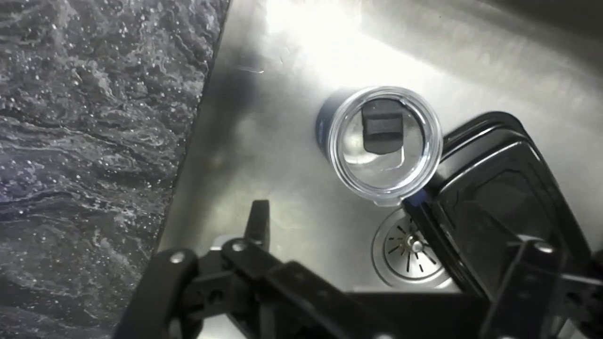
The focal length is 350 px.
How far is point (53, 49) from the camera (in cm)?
20.9
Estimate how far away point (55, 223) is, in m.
0.23
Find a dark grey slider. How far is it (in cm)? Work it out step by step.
Position in the image: (382, 127)
Endpoints: (382, 98), (383, 154)
Size in pixels = sqrt((383 - 382)^2 + (154 - 98)^2) = 56 px
Real size: about 4.3 cm
Depth = focal length * real size / size in pixels = 350 * 4.3 / 56 = 26.9 cm
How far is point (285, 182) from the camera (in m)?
0.38
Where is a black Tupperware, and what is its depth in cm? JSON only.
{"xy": [504, 188], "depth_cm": 34.3}
